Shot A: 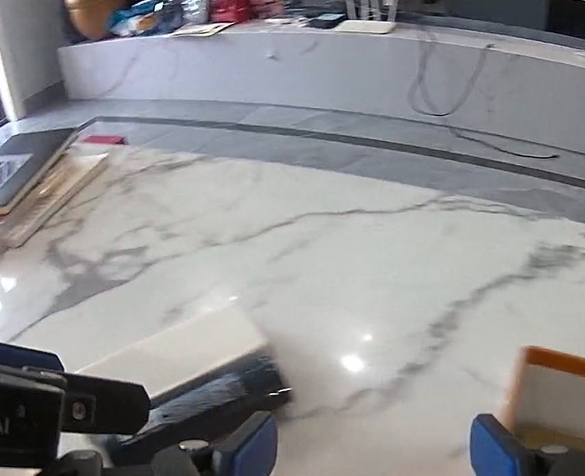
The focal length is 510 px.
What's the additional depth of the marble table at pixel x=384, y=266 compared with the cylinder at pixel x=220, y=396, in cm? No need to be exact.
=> 14 cm
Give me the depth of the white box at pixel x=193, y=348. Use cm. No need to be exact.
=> 37 cm
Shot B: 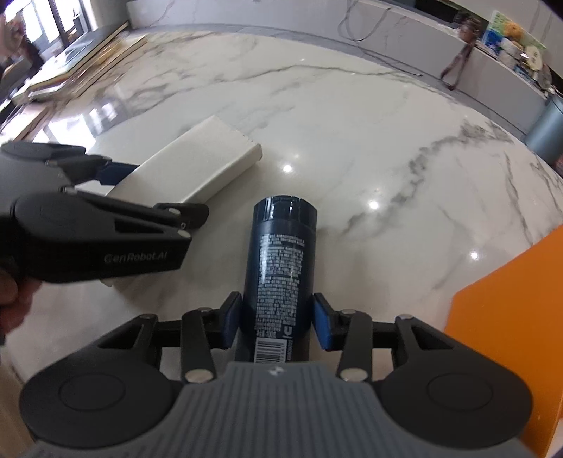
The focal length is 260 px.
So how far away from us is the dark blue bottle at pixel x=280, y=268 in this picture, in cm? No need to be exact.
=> 13 cm
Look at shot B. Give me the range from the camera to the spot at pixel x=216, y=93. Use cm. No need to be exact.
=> 27 cm
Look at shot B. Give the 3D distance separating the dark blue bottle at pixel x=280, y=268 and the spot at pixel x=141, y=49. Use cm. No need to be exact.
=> 52 cm
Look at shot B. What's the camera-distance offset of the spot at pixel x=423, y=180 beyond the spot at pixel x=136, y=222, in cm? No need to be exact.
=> 11 cm
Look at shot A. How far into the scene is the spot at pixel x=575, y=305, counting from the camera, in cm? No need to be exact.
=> 40 cm
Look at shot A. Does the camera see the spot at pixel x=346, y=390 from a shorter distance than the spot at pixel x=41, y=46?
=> Yep
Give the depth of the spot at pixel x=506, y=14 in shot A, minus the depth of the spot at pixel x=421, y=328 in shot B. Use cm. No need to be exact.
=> 154 cm
